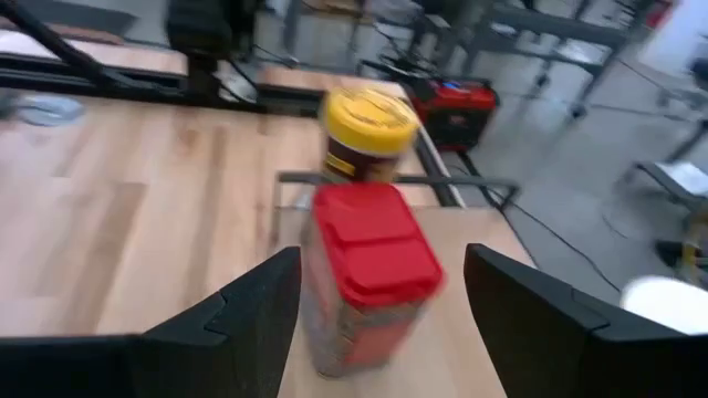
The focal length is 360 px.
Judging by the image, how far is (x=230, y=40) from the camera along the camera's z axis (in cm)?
53.8

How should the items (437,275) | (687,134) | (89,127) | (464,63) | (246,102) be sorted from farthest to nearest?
(687,134) > (464,63) > (246,102) > (89,127) > (437,275)

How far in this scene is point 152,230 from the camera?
407 mm

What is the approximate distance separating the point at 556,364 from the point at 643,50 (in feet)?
18.927

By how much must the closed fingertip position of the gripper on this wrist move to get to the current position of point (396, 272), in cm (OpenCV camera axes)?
(0.7, 1.0, 3.4)

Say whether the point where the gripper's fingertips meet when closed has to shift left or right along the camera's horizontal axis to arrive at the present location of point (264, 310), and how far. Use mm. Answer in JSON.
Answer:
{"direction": "left", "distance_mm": 28}

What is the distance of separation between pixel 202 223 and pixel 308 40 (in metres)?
2.683

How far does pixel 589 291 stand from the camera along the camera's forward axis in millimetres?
1660

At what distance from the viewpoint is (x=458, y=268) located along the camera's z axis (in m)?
0.266

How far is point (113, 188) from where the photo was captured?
1.436 feet

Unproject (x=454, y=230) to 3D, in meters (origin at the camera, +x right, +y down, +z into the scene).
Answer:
(0.083, 0.024, 0.294)

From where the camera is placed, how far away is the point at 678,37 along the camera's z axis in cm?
400.4

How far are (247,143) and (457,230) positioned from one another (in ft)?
1.243

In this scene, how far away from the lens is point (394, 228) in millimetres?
159

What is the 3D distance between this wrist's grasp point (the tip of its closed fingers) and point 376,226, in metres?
0.049

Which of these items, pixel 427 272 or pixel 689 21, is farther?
pixel 689 21

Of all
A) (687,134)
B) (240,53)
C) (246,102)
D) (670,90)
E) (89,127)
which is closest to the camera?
(89,127)

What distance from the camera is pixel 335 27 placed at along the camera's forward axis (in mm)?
2935

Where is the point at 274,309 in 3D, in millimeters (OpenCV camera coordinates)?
(-17, 24, 79)

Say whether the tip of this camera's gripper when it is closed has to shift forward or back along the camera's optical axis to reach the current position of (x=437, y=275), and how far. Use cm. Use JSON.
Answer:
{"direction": "forward", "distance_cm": 3.7}

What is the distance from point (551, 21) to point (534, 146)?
1.022m

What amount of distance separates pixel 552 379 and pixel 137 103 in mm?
659

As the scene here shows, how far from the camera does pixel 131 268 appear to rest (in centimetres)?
36.9

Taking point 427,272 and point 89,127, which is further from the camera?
point 89,127

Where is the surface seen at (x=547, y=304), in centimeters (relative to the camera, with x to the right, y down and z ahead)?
(3.7, 2.0, 6.9)

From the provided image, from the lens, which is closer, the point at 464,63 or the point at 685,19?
the point at 464,63

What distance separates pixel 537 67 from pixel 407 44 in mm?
1632
